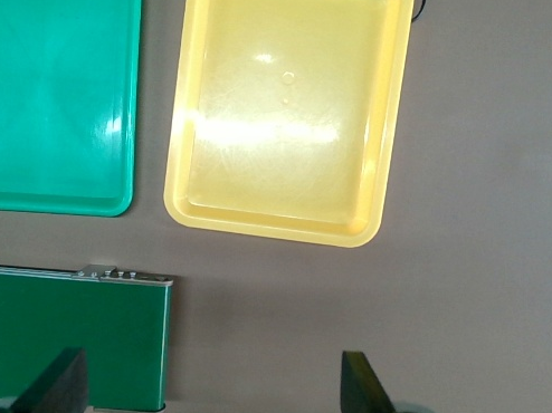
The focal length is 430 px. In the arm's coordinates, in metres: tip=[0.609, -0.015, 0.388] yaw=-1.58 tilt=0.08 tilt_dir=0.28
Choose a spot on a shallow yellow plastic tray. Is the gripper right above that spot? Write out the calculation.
Shallow yellow plastic tray: pixel (395, 102)
Going straight down, the gripper lands at: (242, 238)
Offset right in the picture ≈ 0.184 m
Offset up in the picture ≈ 0.164 m
Picture right, in the arm's axes = (cos(yaw), sin(yaw)) = (cos(-1.58), sin(-1.58)) = (-0.009, -1.000)
Picture up, in the arm's axes = (-sin(yaw), cos(yaw)) = (1.000, -0.009)
Move = offset right * picture right + offset up * picture up = 0.184 * (-0.009, -1.000) + 0.164 * (1.000, -0.009) = (0.162, -0.185) m
Goal = tip + move = (0.609, -0.015) + (0.162, -0.185) = (0.771, -0.200) m
Length of the move = sqrt(0.162^2 + (-0.185)^2) = 0.246 m
Lined up (within 0.02 m)? 0.246 >= 0.02, so no
